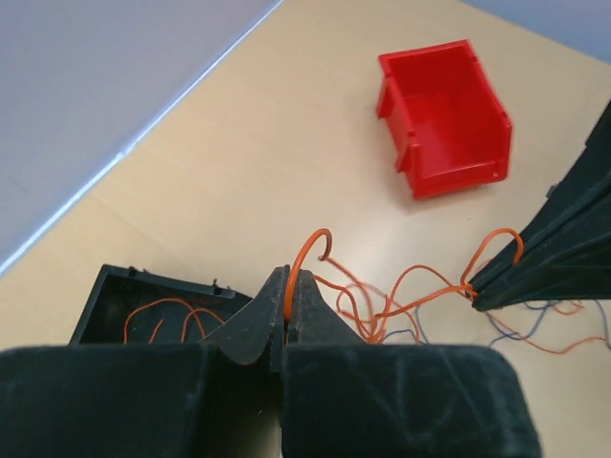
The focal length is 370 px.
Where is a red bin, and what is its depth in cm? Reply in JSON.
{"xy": [440, 107], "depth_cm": 52.5}
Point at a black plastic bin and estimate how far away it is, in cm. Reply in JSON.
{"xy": [121, 290], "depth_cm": 39.6}
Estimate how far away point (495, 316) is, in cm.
42.1
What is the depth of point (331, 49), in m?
0.572
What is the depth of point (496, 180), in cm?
45.1
